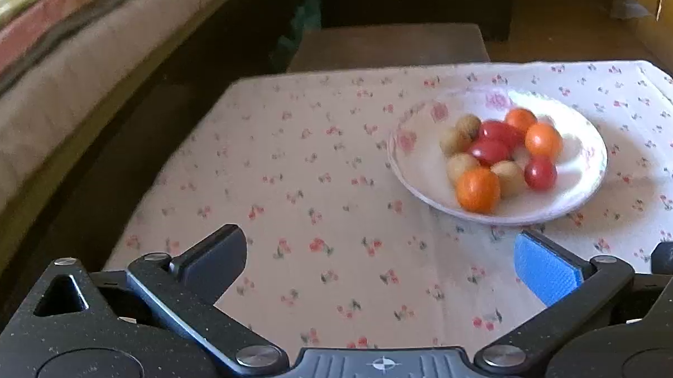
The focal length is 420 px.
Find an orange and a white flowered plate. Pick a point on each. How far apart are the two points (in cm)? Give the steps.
Orange: pixel (475, 186), depth ≈ 29.0 cm
White flowered plate: pixel (417, 160), depth ≈ 35.3 cm
Difference across the image ≈ 4.0 cm
Depth difference = 35.3 − 29.0 = 6.3 cm
Total distance = √(difference across the image² + depth difference²) = √(4.0² + 6.3²) = 7.5 cm
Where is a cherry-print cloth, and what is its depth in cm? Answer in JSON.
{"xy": [351, 261], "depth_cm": 28.7}
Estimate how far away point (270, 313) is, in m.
0.252
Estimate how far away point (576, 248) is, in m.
0.276
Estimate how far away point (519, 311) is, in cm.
24.3
